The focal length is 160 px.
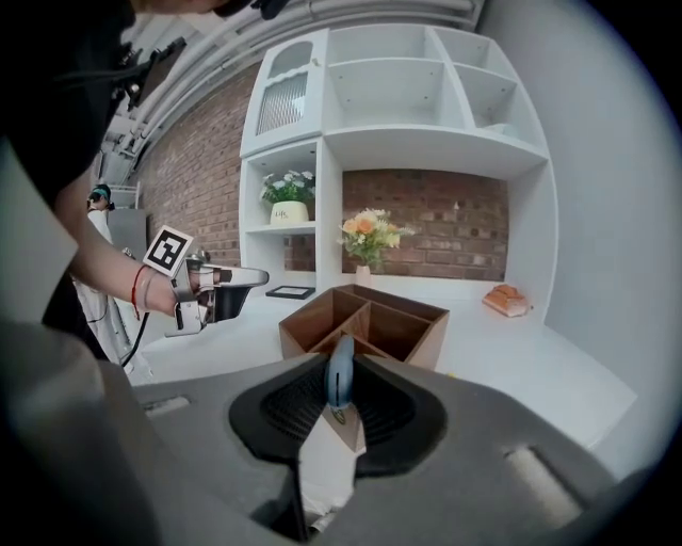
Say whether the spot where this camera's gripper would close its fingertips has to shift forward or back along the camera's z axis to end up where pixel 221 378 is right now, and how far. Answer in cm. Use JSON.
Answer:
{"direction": "back", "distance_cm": 4.8}

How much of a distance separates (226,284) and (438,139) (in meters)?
0.595

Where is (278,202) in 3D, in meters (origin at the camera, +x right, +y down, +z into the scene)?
(-0.209, -0.231, 0.479)

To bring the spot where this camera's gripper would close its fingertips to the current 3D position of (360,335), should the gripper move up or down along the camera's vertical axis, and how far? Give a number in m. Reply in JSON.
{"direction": "down", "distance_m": 0.038}

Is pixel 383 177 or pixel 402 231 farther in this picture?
pixel 383 177

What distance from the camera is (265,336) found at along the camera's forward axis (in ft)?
1.062

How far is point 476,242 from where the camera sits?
580 millimetres

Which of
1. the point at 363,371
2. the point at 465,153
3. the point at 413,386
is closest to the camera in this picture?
the point at 413,386

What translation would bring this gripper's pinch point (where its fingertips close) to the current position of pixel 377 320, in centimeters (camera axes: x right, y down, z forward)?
(5.7, 1.4, 11.2)

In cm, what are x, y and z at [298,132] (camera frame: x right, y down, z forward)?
(-12.2, -39.1, 35.6)

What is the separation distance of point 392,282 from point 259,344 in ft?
1.638

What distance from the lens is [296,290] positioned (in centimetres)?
58.8

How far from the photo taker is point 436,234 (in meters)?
0.618

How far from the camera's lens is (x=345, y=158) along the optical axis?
48.9 cm

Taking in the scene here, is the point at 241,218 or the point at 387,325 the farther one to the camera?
the point at 241,218

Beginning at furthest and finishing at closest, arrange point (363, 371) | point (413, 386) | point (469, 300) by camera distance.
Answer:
point (469, 300) > point (363, 371) > point (413, 386)

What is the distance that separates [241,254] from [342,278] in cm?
38.3

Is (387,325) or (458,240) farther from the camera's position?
(458,240)

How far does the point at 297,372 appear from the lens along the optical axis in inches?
2.98

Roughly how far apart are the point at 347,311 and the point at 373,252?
0.721ft

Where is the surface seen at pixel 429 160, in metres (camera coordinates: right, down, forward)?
(0.304, -0.391, 0.450)

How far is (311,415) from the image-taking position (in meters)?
0.081

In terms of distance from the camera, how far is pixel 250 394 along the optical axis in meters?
0.051

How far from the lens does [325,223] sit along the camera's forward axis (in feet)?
1.431

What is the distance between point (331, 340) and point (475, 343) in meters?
0.330

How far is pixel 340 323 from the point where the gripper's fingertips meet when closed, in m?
0.186

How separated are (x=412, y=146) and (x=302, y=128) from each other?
1.073ft
